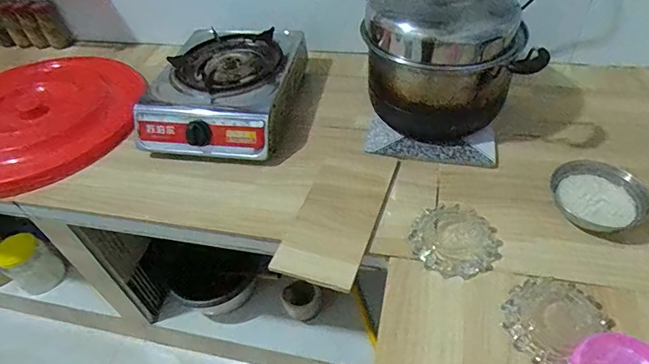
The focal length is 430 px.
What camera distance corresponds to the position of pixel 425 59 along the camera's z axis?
0.730 m

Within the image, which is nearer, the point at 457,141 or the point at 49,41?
the point at 457,141

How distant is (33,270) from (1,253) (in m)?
0.093

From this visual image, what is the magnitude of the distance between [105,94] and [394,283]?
848 millimetres

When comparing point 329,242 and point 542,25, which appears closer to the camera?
point 329,242

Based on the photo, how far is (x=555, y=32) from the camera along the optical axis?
0.902 m

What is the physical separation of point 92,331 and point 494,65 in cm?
134.9

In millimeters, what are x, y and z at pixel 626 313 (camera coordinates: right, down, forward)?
(397, 172, 564)

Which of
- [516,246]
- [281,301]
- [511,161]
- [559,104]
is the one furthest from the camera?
[281,301]

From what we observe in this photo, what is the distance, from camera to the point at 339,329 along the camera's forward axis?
116.7 cm

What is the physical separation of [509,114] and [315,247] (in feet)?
1.527

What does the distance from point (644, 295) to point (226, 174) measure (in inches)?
26.92

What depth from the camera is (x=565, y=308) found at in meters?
0.574

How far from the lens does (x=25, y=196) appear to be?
817mm

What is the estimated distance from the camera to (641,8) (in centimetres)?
86.7

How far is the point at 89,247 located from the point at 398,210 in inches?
27.03

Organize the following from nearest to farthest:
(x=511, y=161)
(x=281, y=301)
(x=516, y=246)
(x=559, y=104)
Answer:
(x=516, y=246), (x=511, y=161), (x=559, y=104), (x=281, y=301)

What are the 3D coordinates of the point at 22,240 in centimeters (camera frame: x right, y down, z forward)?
(-86.8, 16.8, 123.6)

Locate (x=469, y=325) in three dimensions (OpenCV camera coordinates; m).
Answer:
(0.196, 0.194, 0.582)

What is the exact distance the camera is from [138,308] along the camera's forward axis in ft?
3.841

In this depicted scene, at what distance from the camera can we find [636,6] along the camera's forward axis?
0.865 m

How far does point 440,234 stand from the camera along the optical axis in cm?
67.1

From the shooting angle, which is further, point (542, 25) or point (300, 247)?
point (542, 25)
